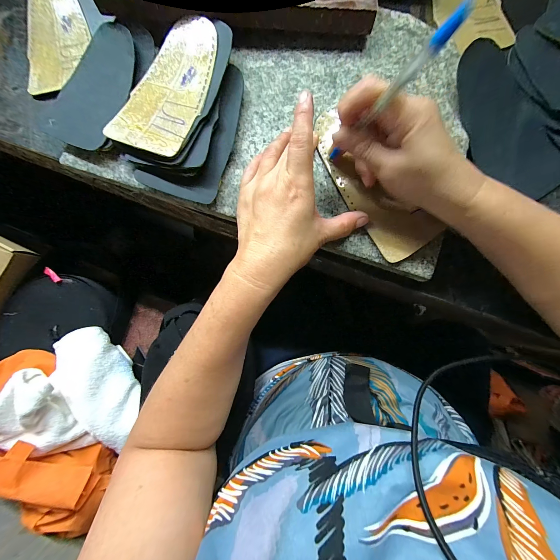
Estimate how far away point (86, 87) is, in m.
0.25
